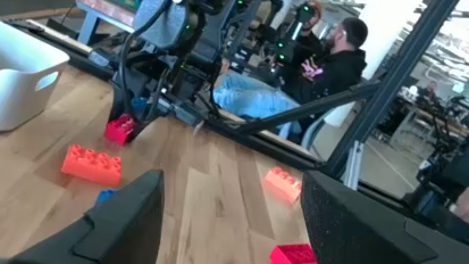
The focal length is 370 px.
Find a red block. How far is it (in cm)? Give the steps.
Location: (88, 165)
Edge pixels: (65, 157), (121, 173)
Size in the image = √((121 - 65)² + (173 - 157)²) = 58 px
Real size ≈ 6.4 cm
Distance = focal length · real size / size in the image = 370 · 6.4 / 58 = 40.8 cm
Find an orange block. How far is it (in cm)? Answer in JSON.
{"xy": [279, 182], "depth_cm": 64.1}
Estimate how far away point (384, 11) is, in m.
4.32
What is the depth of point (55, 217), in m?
0.34
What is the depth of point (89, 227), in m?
0.07
